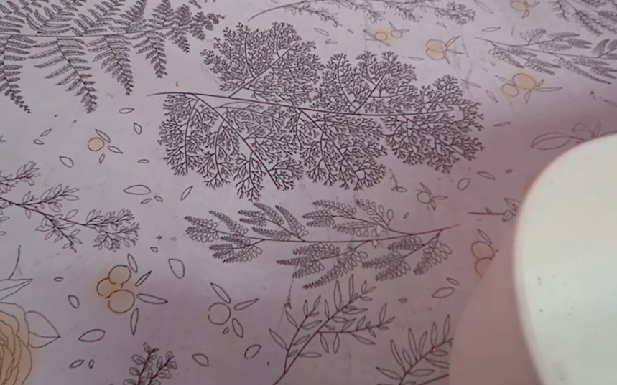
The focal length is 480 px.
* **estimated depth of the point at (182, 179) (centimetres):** 20.5
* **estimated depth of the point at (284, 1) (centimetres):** 26.6
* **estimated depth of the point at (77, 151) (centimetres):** 21.0
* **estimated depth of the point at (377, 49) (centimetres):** 25.0
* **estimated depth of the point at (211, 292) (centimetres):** 18.3
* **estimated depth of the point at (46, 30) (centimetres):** 24.7
